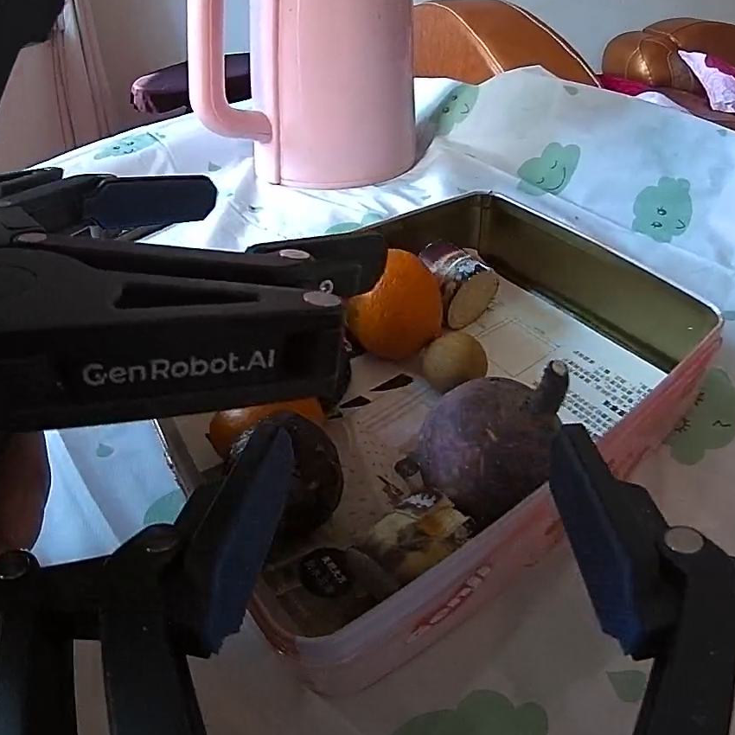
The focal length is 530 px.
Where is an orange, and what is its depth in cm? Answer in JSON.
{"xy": [399, 315], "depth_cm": 21.9}
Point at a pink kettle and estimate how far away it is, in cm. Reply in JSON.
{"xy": [331, 120], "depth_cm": 37.1}
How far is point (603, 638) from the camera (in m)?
0.130
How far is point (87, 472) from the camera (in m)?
0.171
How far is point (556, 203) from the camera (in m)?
0.370
